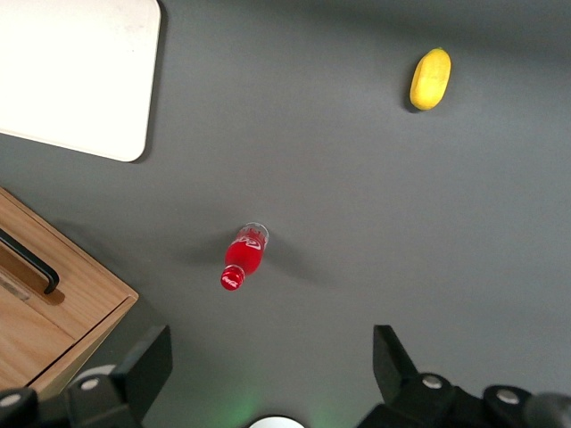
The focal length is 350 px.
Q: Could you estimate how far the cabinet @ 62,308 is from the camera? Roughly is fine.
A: 512 millimeters
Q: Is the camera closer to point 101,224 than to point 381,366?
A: no
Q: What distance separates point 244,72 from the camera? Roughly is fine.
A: 553 millimeters
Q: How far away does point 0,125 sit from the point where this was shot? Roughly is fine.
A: 585 millimeters
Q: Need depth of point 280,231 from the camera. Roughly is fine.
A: 616 millimeters
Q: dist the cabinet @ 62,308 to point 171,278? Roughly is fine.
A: 180 millimeters
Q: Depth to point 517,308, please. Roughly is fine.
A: 637 millimeters
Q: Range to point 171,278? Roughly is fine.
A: 646 millimeters
